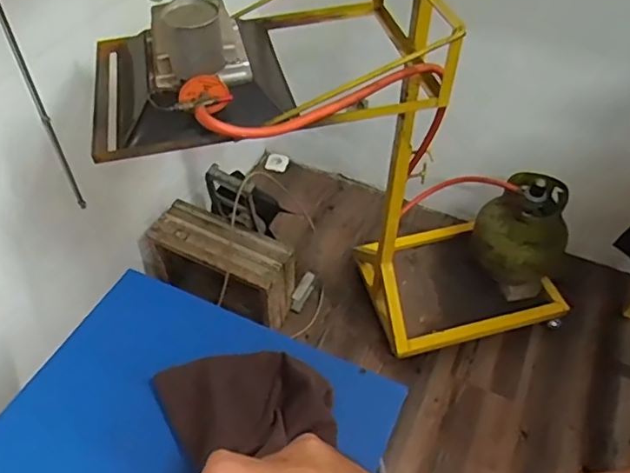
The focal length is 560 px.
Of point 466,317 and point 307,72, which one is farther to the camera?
point 466,317

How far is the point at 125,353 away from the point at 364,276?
3.412 ft

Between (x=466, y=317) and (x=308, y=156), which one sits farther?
(x=308, y=156)

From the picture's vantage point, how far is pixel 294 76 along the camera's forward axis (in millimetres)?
1223

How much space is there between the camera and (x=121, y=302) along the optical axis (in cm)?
87.8

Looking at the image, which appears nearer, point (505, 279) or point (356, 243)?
point (505, 279)

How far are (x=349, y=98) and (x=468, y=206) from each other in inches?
44.86

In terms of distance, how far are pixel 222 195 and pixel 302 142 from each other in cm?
70.5

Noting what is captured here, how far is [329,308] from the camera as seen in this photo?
1796 mm

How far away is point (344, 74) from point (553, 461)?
119.3 cm

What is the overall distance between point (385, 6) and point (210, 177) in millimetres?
620

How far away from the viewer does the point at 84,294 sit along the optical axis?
4.887 ft

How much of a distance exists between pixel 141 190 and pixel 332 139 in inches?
28.82

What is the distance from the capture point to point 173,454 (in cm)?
80.7

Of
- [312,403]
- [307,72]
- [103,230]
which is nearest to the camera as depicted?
[312,403]

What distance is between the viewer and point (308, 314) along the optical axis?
1811mm

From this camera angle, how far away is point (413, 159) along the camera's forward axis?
51.28 inches

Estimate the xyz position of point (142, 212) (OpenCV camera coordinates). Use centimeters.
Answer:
(-52.8, -7.4, 169.8)

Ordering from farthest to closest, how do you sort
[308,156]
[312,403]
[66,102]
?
[308,156] > [66,102] > [312,403]

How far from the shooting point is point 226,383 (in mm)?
739

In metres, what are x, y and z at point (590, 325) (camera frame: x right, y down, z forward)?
(0.842, 0.271, 1.756)

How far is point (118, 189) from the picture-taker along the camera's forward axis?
161.7cm

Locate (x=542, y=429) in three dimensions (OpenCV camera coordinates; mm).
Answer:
(635, 536, 1609)
